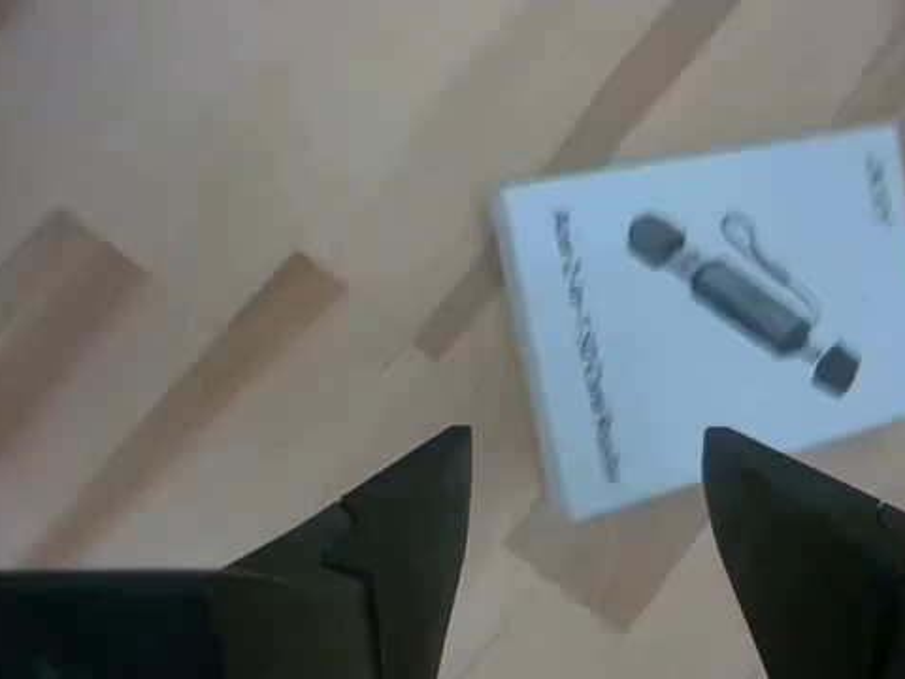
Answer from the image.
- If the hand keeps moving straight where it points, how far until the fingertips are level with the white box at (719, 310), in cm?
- ~5.4 centimetres
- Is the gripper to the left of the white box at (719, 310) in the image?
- yes
